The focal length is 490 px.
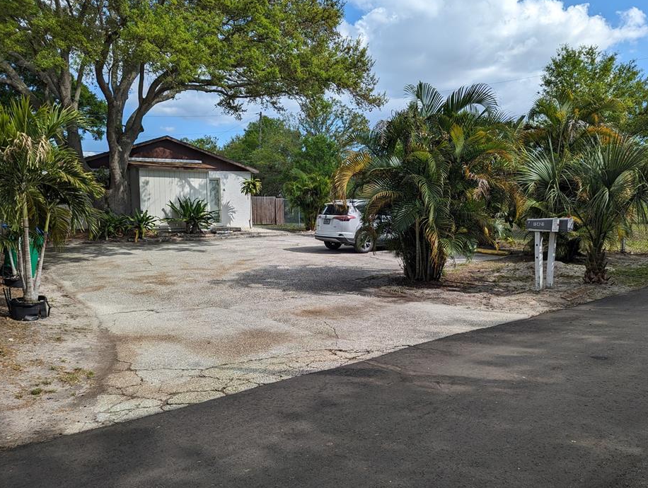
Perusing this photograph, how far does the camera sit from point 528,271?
11455 mm

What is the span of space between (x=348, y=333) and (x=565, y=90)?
11.1 meters

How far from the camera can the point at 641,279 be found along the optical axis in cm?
987

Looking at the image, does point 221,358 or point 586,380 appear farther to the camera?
point 221,358

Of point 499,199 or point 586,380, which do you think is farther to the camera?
point 499,199

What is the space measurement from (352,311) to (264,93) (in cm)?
1321

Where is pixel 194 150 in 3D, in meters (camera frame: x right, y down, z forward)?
(-5.92, -4.28, 22.52)

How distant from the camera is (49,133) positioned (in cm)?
689

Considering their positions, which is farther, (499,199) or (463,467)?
(499,199)

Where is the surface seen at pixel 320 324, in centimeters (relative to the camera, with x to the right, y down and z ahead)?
(-5, 111, 683)

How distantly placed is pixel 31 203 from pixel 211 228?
1528 centimetres

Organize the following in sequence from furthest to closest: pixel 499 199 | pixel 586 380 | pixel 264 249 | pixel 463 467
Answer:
pixel 264 249
pixel 499 199
pixel 586 380
pixel 463 467

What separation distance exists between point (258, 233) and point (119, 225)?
233 inches

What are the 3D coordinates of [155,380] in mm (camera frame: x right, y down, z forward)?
(-1570, 1280, 4634)

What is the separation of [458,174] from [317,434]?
22.5ft

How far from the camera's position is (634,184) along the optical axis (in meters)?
8.67

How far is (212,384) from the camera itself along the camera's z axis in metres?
4.52

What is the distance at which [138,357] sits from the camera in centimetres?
537

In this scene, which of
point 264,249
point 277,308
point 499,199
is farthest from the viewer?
point 264,249

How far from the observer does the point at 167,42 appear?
13.8 meters

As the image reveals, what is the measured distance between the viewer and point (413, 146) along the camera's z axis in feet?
29.7

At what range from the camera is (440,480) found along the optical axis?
2.79 m

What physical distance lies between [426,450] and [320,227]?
12.8 metres
